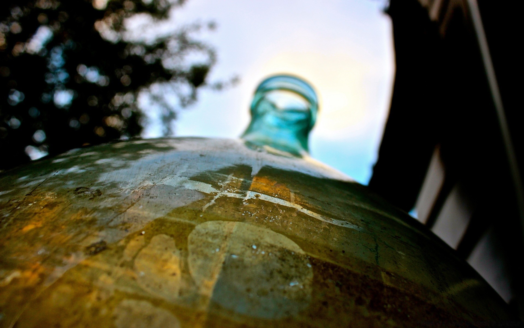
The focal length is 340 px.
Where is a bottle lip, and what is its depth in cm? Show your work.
Pixel: (289, 86)
Opposite edges: (260, 83), (317, 99)
Size in the image = √((317 − 260)² + (99 − 83)²) = 59 px
Actual size ≈ 5.2 cm
Depth = focal length × actual size / size in the image = 340 × 5.2 / 59 = 30.0 cm
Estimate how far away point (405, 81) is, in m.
0.229
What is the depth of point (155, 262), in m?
0.097
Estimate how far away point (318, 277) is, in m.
0.101
